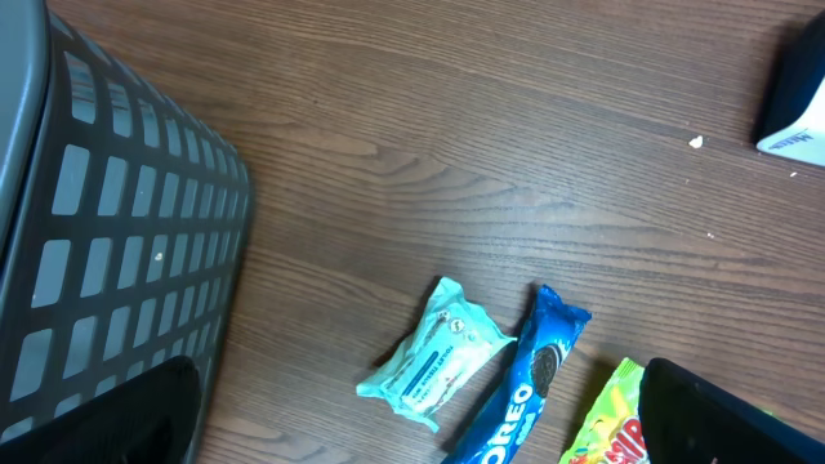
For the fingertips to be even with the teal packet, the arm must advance 21 centimeters.
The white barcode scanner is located 39 centimeters from the end effector's fingertips.
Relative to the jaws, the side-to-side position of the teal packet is 4 centimeters to the right.
